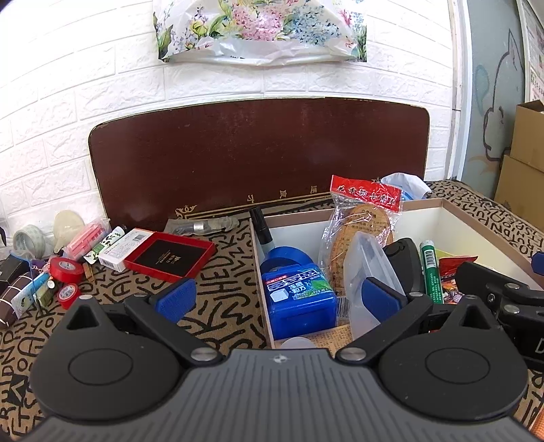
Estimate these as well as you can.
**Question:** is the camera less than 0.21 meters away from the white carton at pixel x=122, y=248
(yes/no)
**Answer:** no

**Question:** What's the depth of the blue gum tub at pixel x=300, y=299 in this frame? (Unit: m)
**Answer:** 0.170 meters

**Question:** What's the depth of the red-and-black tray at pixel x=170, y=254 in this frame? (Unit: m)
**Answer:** 0.407 meters

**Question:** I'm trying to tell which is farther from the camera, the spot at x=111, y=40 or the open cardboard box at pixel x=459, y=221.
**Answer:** the spot at x=111, y=40

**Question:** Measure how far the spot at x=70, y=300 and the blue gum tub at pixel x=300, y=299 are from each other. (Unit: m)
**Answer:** 0.369 meters

